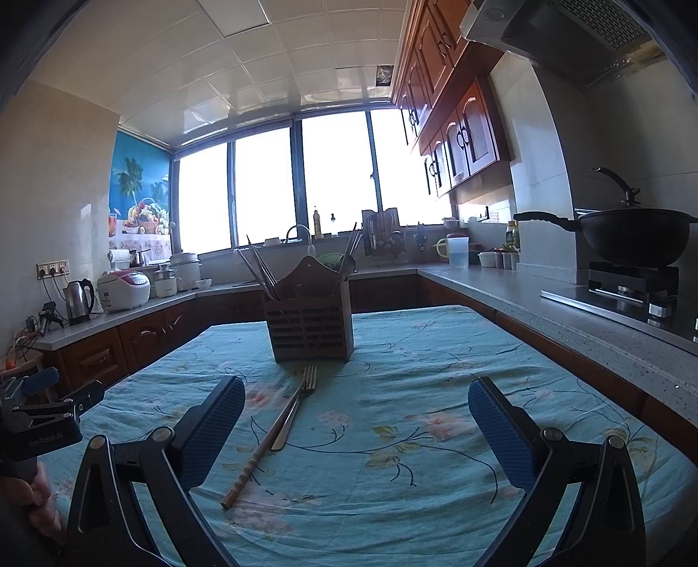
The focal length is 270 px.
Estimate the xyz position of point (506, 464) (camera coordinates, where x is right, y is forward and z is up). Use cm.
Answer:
(5.0, 6.5, -5.4)

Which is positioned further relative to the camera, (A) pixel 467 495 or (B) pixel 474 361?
(B) pixel 474 361

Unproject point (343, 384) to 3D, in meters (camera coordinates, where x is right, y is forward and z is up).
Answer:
(-0.015, 0.380, -0.124)

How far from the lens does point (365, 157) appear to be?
210.2 centimetres

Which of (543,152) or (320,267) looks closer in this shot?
(320,267)

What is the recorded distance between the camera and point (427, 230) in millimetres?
1980

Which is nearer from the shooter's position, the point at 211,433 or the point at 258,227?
the point at 211,433

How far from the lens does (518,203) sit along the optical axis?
0.876 meters

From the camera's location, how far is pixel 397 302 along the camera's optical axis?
156.7 cm

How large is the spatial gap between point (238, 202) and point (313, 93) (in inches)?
46.57

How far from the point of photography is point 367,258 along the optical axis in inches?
75.61

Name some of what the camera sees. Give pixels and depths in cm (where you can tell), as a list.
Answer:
- black wok (632,235)
- turquoise floral cloth (436,362): 41.2 cm
- metal fork (299,401): 33.7 cm
- slatted wooden utensil holder (311,327): 46.6 cm
- bamboo chopstick (258,457): 22.1 cm

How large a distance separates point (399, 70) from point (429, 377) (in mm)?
2043

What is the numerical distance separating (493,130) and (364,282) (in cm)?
105.9

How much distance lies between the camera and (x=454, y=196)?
6.845 ft

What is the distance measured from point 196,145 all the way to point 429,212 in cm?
237.7

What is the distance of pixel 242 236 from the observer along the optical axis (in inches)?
88.33

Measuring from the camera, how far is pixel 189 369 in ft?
1.495
